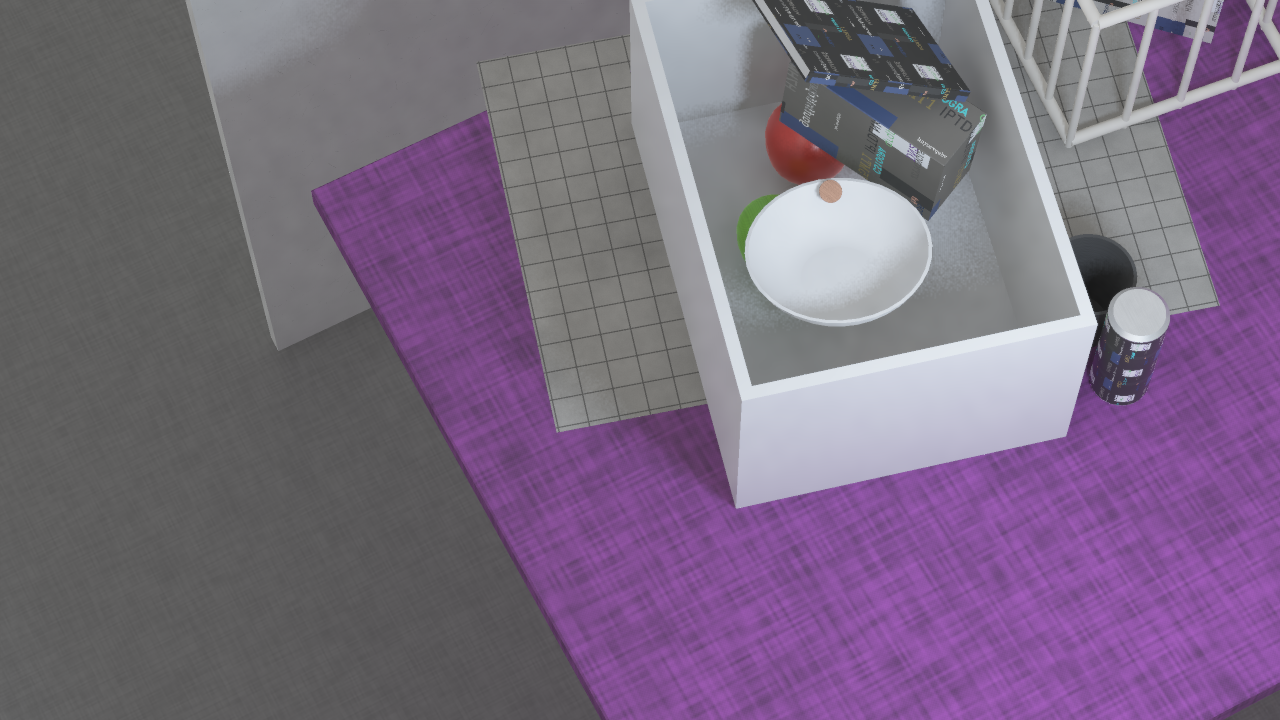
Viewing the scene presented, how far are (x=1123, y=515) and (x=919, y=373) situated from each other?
27.9cm

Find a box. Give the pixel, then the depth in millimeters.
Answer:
[888, 136], 2659 millimeters

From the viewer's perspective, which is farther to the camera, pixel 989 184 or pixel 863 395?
pixel 989 184

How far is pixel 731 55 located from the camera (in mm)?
2779

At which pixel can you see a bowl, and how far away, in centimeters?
(838, 252), 267.0 centimeters

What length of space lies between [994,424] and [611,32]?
2.984ft

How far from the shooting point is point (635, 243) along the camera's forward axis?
9.224 feet

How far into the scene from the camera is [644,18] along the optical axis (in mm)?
2658

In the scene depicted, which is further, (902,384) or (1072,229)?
(1072,229)

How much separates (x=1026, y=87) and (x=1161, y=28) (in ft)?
0.472

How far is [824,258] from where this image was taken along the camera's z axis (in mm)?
2667

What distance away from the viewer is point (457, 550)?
11.546 ft

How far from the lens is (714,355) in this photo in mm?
2615

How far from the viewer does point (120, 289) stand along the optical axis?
12.038 feet

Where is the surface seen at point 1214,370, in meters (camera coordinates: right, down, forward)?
(0.512, 0.009, 2.752)

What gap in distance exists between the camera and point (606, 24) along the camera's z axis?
337.8cm

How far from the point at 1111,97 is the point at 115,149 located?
54.68 inches

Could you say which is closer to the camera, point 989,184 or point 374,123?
point 989,184

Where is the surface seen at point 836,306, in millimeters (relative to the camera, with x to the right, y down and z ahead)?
(168, -46, 2634)
